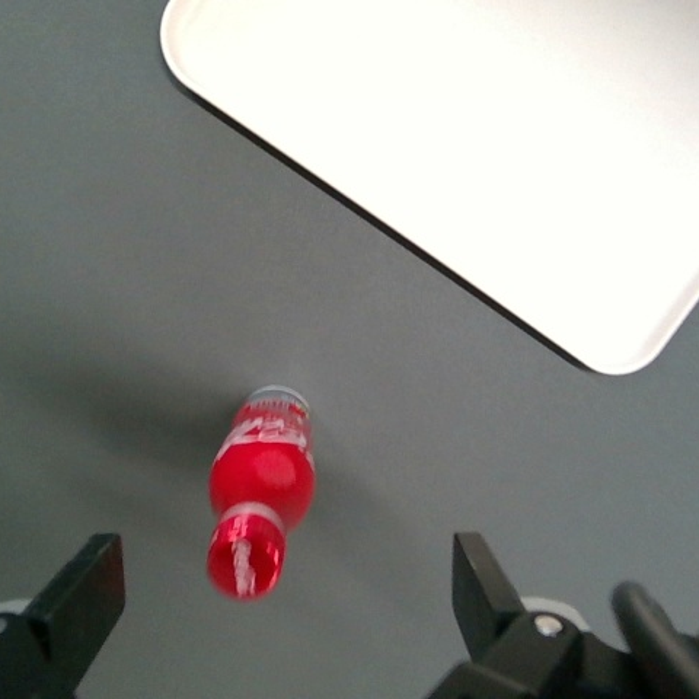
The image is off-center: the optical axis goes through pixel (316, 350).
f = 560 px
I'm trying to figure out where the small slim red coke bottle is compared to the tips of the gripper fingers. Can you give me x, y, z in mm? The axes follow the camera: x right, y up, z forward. (-13, 4, 84)
